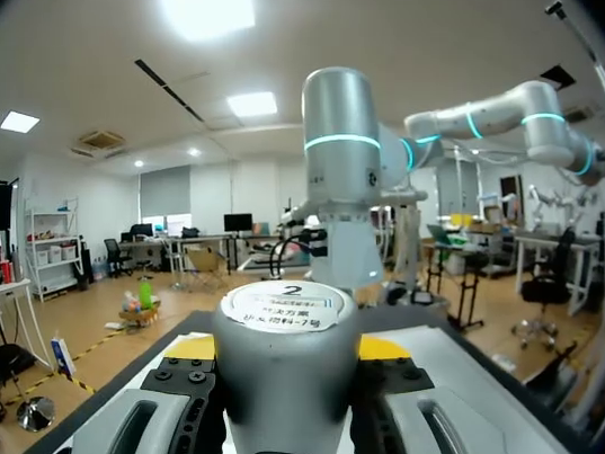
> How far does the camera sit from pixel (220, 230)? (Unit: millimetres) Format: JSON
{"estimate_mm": 5049}
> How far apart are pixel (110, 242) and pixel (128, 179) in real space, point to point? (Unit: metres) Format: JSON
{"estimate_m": 1.681}
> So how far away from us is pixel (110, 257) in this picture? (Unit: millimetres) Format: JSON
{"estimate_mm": 3962}
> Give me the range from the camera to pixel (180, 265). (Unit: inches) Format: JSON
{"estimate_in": 164.2}
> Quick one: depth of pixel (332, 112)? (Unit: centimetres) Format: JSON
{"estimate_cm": 25.9}
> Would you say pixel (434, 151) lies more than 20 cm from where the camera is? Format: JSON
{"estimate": true}
